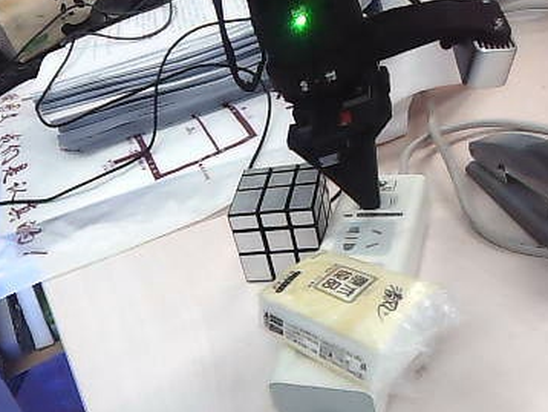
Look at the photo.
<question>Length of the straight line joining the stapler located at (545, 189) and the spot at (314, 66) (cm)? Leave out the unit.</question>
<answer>16</answer>
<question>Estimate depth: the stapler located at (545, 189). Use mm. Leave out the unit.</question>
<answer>440</answer>
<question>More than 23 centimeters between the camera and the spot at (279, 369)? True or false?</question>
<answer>true</answer>
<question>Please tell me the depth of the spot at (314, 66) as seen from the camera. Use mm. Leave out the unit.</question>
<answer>396</answer>
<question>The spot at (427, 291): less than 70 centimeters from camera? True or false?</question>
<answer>true</answer>
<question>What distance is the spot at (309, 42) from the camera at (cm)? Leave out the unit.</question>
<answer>39</answer>
